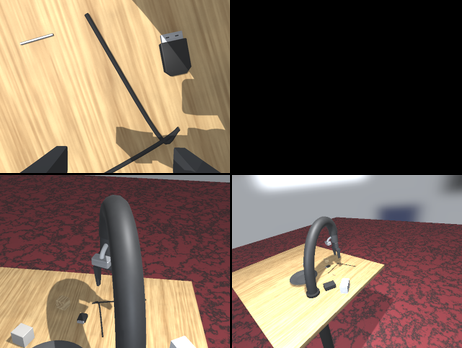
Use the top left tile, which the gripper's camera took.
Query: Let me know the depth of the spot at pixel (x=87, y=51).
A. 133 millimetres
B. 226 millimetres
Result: B. 226 millimetres
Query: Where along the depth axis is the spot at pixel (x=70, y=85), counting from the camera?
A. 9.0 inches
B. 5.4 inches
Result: A. 9.0 inches
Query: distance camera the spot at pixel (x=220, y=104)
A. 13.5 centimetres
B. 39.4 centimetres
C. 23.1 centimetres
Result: C. 23.1 centimetres
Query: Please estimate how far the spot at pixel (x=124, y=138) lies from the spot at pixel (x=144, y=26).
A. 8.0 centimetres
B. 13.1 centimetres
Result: B. 13.1 centimetres
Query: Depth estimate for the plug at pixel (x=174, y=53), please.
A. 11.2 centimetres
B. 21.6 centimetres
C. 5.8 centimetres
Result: B. 21.6 centimetres
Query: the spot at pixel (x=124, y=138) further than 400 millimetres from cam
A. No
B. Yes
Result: A. No
